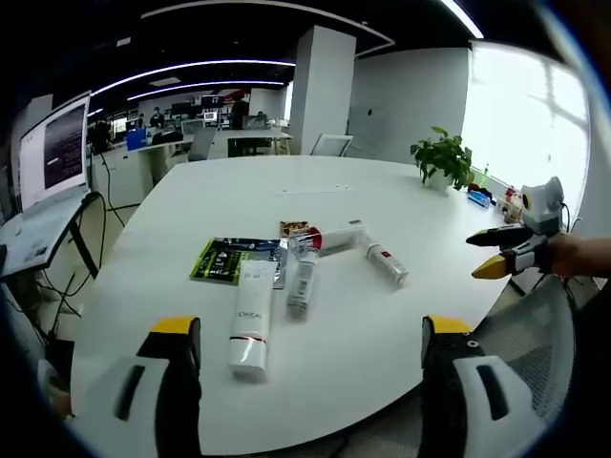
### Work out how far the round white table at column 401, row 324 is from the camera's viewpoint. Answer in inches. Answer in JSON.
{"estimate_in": 9.7}

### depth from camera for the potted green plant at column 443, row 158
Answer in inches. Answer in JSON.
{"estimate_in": 31.3}

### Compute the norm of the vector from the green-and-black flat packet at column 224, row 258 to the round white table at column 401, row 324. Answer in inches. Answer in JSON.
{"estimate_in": 12.1}

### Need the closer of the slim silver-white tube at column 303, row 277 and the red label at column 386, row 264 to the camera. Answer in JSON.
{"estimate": "slim silver-white tube"}

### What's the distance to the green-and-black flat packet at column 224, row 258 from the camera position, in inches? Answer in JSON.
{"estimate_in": 13.1}

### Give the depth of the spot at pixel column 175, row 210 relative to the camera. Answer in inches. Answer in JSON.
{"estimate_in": 18.3}

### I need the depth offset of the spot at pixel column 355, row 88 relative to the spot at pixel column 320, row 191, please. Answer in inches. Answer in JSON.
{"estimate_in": 100.7}

